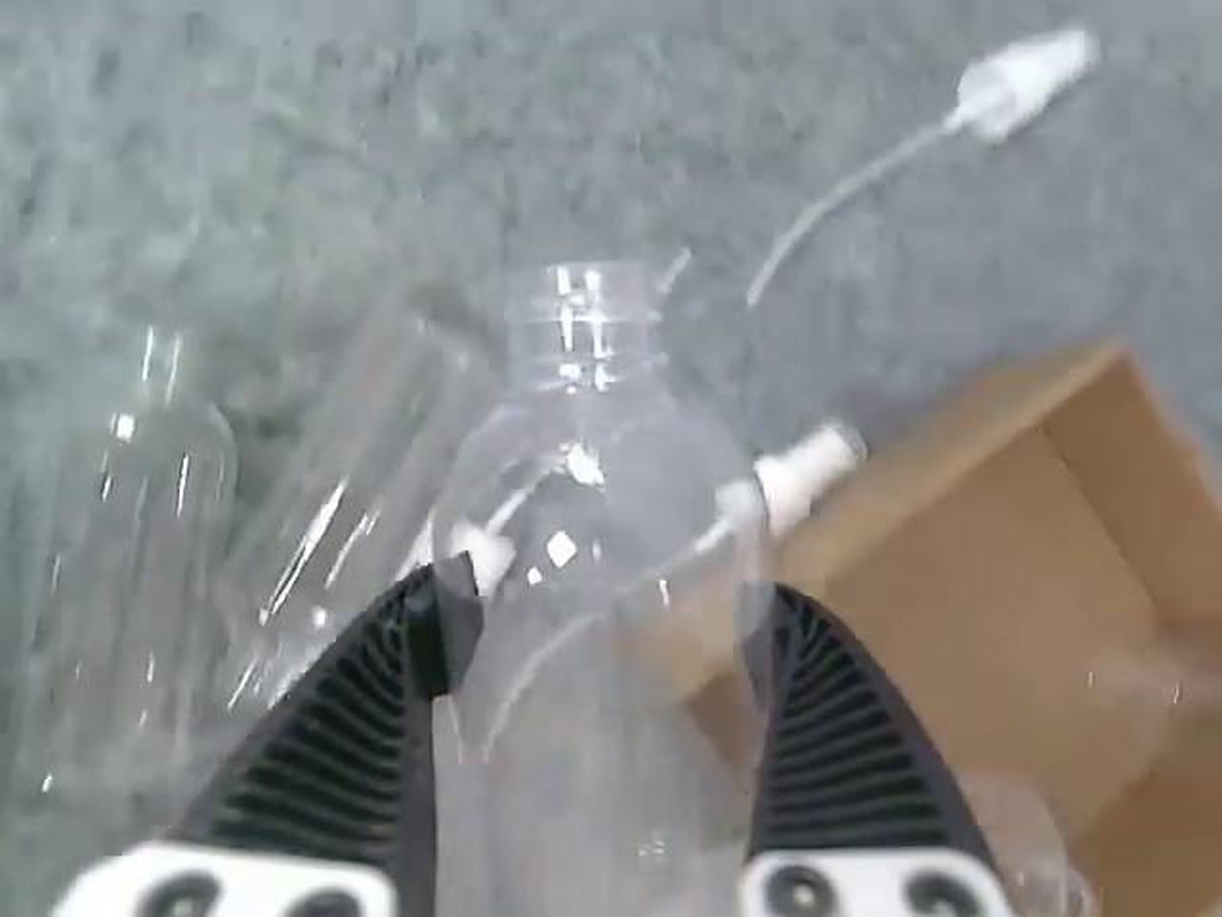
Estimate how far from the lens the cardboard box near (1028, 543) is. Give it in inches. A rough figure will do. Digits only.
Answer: 11
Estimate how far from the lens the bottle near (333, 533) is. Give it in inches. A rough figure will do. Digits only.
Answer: 10
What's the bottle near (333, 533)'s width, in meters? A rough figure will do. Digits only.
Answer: 0.04
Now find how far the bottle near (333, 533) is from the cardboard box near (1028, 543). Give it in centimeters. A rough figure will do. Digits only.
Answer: 22
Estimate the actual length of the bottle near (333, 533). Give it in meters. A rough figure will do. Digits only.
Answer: 0.13
